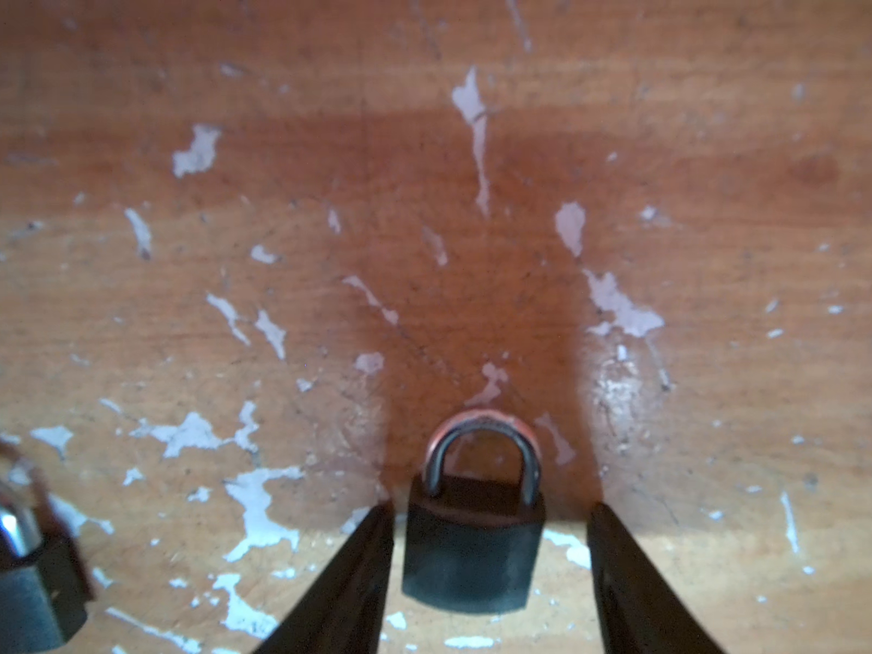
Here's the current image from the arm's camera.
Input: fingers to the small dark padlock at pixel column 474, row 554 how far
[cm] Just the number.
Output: 1.5
